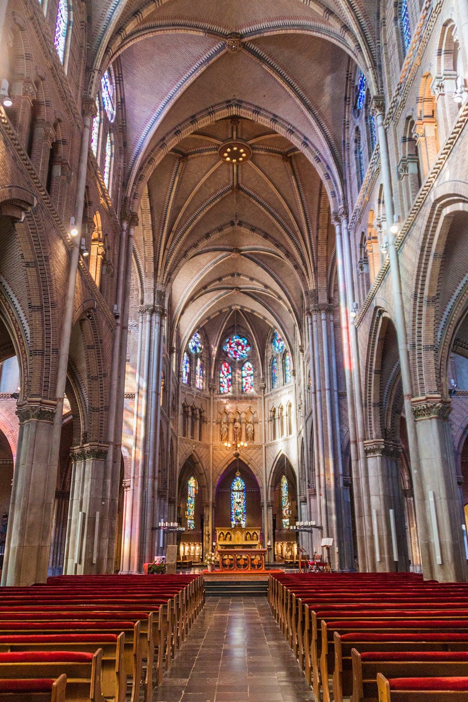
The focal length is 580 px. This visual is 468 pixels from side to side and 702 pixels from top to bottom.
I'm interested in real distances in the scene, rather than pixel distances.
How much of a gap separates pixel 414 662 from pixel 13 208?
1167 cm

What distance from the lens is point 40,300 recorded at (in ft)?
46.7

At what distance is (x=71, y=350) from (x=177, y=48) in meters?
12.9

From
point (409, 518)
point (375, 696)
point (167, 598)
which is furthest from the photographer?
point (409, 518)

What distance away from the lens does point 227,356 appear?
48125 millimetres

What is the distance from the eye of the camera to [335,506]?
1062 inches

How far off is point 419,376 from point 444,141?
5.53 m

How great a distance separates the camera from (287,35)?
22766 mm

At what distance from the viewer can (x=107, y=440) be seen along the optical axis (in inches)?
774

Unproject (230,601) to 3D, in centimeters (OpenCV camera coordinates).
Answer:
(-9, 778, 1803)

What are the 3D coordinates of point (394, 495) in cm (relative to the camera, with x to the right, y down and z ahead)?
(513, 462, 1856)

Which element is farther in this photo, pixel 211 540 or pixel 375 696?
pixel 211 540

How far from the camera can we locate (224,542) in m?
26.0

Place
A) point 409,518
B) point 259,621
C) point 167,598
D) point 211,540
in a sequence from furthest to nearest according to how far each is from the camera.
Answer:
point 211,540 → point 409,518 → point 259,621 → point 167,598

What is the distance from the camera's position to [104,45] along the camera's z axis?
17953mm

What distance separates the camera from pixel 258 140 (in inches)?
1136

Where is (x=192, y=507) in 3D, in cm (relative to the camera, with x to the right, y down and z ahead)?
(-320, 1207, 4484)

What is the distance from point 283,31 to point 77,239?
12.3 m

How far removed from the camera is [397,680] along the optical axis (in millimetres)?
3449

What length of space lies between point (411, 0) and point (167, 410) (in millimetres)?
26127

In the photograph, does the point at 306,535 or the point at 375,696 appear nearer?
the point at 375,696

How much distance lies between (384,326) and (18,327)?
35.9ft

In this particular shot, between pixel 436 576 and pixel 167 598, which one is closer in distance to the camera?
pixel 167 598
